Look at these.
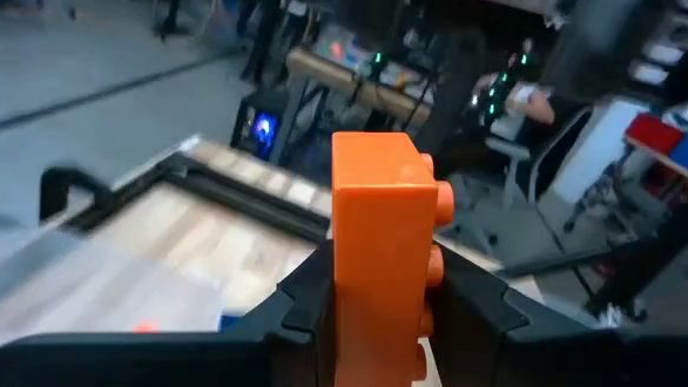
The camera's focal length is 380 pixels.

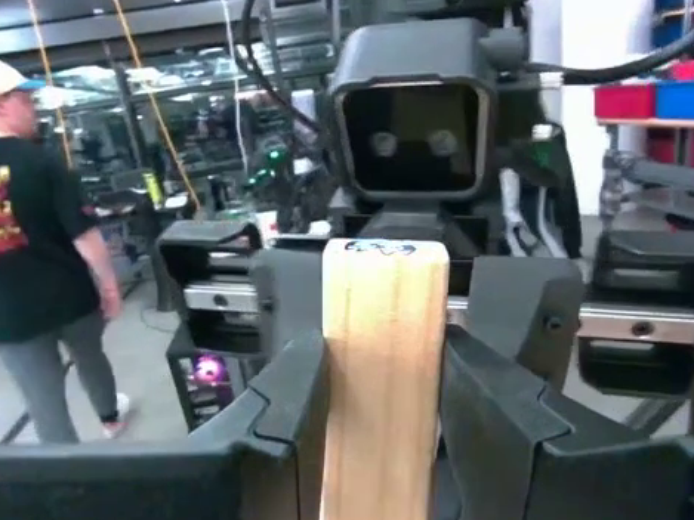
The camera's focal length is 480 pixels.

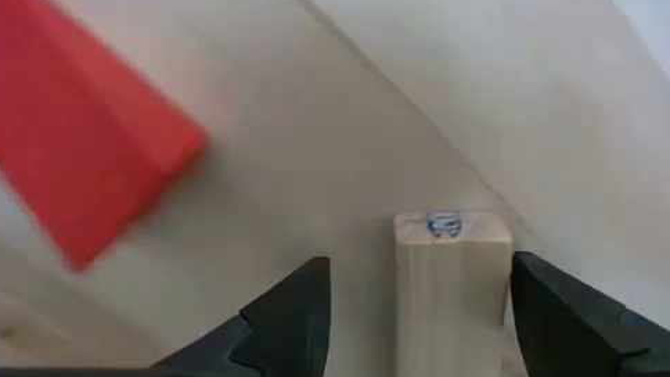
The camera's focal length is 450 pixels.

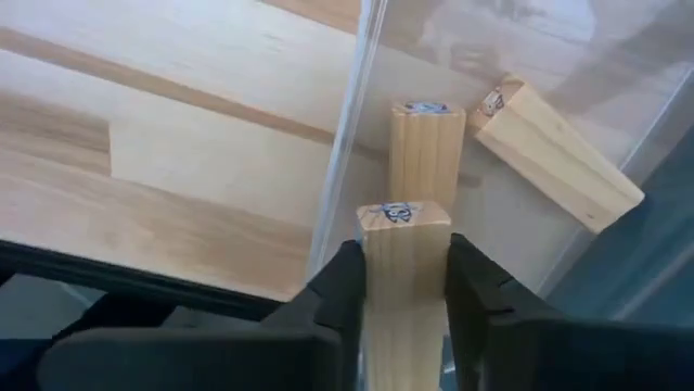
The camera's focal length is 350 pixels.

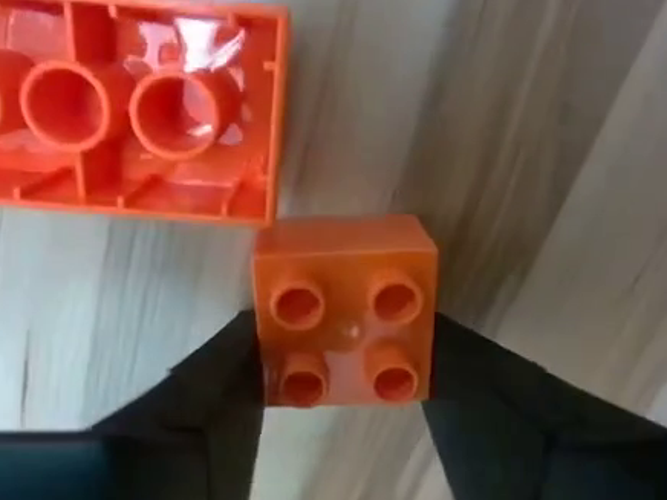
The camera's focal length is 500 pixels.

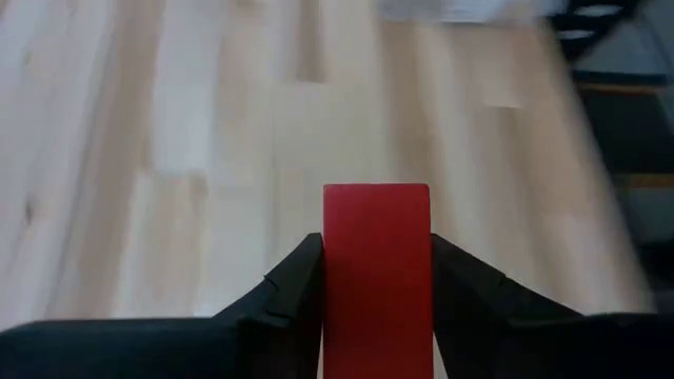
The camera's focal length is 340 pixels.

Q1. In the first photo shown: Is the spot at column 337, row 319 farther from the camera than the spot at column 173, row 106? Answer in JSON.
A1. {"answer": false}

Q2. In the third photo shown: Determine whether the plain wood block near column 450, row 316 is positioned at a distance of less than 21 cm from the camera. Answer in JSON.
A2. {"answer": true}

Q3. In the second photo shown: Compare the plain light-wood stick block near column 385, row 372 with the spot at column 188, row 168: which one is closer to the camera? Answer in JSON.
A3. {"answer": "plain light-wood stick block near column 385, row 372"}

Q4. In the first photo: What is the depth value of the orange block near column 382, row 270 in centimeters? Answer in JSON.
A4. {"answer_cm": 8}

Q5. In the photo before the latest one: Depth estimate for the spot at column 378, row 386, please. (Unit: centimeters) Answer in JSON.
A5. {"answer_cm": 9}

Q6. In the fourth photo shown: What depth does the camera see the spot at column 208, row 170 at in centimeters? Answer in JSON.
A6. {"answer_cm": 16}

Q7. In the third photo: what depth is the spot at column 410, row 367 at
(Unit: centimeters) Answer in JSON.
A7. {"answer_cm": 11}

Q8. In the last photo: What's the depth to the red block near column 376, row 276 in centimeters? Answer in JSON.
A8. {"answer_cm": 9}

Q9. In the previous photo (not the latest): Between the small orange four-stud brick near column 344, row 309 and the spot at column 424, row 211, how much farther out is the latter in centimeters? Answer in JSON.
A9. {"answer_cm": 2}

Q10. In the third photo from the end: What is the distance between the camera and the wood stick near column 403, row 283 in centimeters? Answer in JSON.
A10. {"answer_cm": 9}

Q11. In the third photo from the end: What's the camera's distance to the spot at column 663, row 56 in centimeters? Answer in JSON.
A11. {"answer_cm": 14}

